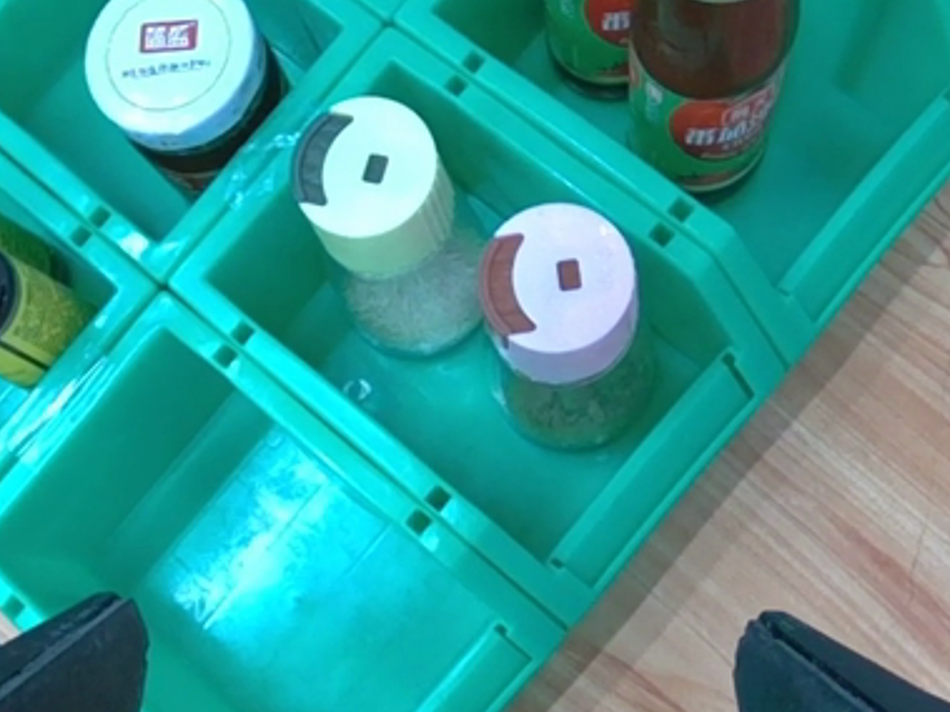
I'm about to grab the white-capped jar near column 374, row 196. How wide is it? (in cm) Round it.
~5 cm
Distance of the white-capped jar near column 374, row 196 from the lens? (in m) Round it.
~0.33 m
